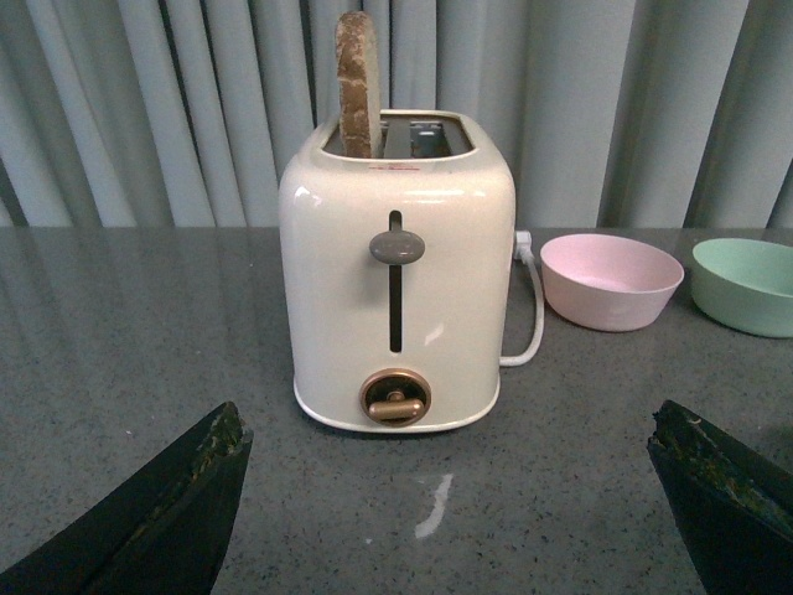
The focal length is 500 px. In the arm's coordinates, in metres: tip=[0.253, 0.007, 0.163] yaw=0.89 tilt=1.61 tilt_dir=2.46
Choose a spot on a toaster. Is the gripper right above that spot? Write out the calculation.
Toaster: pixel (398, 238)
Where the gripper would land: below the picture
Error right in the picture ≈ -0.007 m
Error up in the picture ≈ 0.120 m
Picture right, in the arm's axes = (cos(yaw), sin(yaw)) = (cos(0.89), sin(0.89)) = (0.629, 0.777)
Picture up, in the arm's axes = (-sin(yaw), cos(yaw)) = (-0.777, 0.629)
Move = error right × picture right + error up × picture up = -0.007 × (0.629, 0.777) + 0.120 × (-0.777, 0.629) = (-0.098, 0.070) m
New position = tip + move = (0.253, 0.007) + (-0.098, 0.070) = (0.155, 0.077) m
Length of the move = √((-0.098)² + 0.070²) = 0.120 m
Lined up (within 0.02 m)? 0.120 ≥ 0.02, so no
